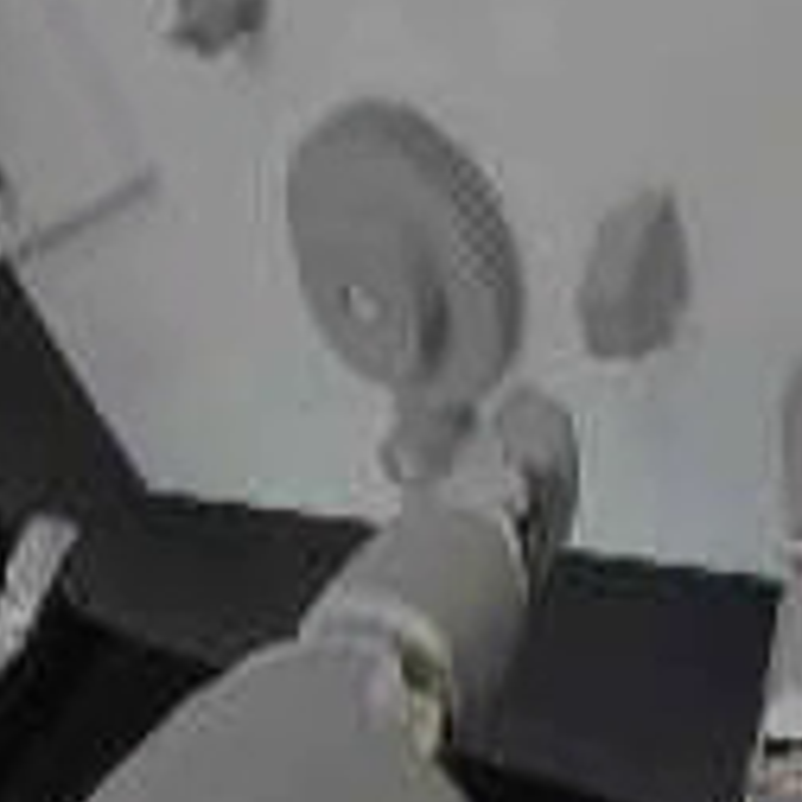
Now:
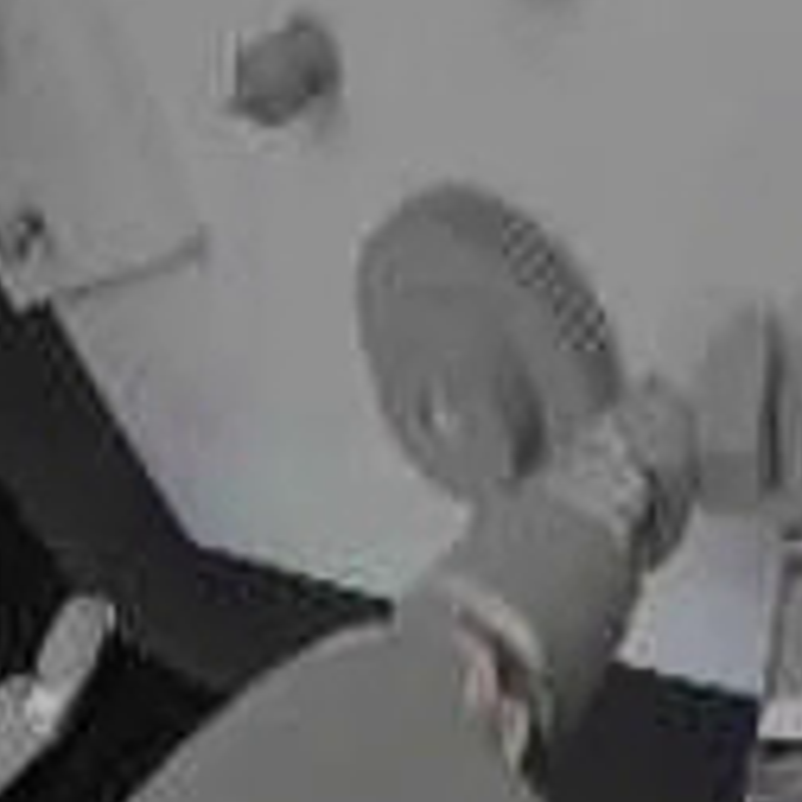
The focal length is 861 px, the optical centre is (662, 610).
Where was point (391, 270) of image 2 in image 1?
[314, 180]
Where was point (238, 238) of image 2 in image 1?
[182, 166]
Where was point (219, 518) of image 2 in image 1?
[165, 450]
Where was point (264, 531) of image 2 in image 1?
[204, 453]
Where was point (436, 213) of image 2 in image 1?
[351, 125]
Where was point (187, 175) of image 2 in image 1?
[135, 114]
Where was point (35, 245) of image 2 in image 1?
out of view
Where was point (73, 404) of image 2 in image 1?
[31, 356]
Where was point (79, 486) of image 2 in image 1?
[38, 441]
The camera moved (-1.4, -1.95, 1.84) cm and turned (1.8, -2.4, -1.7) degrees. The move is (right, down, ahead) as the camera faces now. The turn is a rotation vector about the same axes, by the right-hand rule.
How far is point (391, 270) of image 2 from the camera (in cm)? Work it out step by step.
Same point in image 1: (314, 180)
Lens distortion: too large to triangulate
Depth by eye ≈ 15.3 cm
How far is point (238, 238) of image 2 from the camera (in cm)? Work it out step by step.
Same point in image 1: (182, 166)
Lens distortion: too large to triangulate
Depth by eye ≈ 19.1 cm
